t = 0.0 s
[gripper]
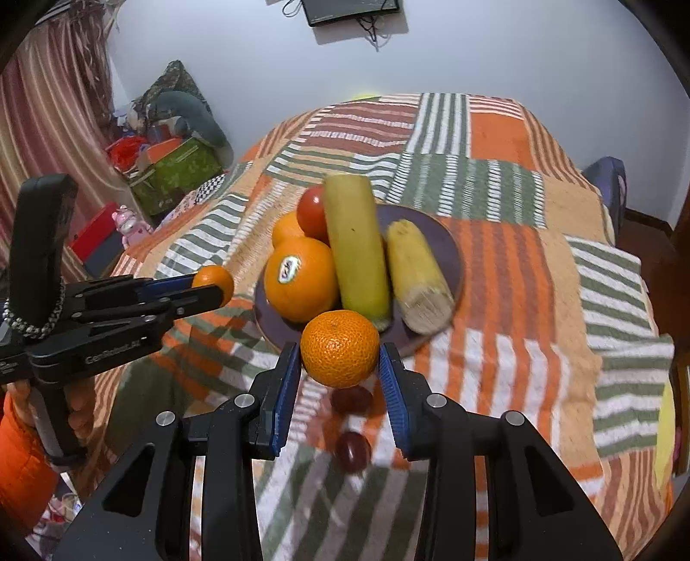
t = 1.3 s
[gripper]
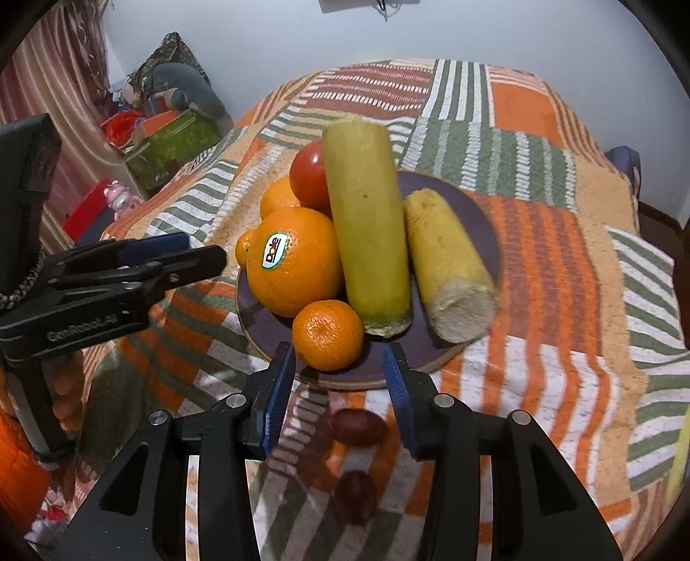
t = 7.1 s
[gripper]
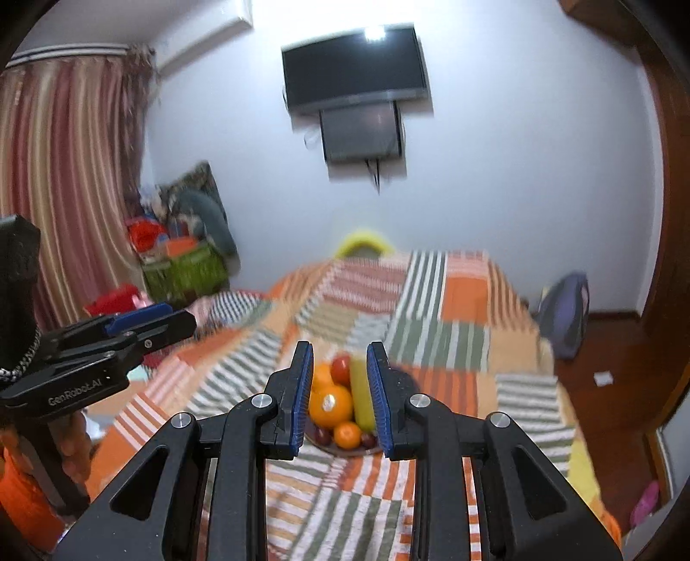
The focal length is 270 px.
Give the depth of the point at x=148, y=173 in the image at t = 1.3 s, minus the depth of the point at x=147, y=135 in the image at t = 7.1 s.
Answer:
-38.8 centimeters
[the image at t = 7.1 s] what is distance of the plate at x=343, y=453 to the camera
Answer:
30.4 centimeters
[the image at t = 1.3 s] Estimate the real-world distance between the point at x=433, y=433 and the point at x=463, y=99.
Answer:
43.4 centimeters
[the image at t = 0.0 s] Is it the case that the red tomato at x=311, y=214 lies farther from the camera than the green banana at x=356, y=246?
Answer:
yes
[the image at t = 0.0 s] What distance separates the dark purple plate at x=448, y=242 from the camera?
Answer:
22.1 centimeters
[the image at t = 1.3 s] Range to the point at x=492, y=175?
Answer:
23.9 centimeters
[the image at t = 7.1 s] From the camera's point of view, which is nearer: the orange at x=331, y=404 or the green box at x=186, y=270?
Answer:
the orange
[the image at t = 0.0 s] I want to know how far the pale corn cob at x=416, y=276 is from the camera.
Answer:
16.3 centimeters
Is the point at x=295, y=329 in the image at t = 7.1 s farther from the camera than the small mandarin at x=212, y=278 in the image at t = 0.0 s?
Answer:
yes
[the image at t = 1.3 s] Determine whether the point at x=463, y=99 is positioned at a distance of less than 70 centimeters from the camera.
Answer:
yes
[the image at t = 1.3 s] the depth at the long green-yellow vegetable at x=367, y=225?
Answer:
12.3 centimeters
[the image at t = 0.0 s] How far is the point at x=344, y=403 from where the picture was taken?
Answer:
16.2 centimeters
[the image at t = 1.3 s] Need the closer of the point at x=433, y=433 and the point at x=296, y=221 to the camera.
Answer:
the point at x=433, y=433
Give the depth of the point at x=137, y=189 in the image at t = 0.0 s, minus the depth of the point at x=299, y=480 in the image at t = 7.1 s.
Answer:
92.9 centimeters
